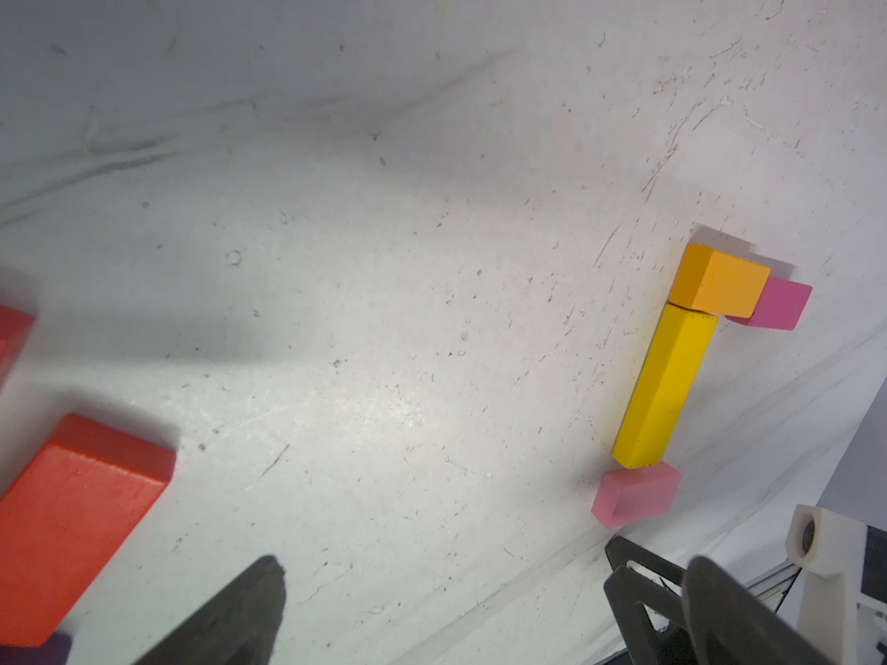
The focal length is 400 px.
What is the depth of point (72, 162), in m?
0.093
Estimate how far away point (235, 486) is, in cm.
14.0
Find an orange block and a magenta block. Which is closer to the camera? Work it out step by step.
Orange block: pixel (717, 281), depth ≈ 20.6 cm
Magenta block: pixel (782, 303), depth ≈ 24.8 cm
Compare the depths: 20.6 < 24.8
Answer: orange block
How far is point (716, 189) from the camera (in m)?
0.203
